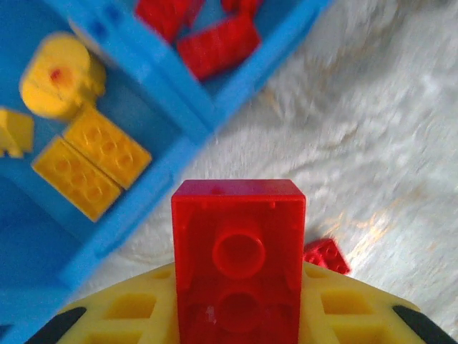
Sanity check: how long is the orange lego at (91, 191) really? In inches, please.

3 inches.

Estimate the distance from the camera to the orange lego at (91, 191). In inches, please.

8 inches.

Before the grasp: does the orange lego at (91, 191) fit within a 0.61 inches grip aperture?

No.

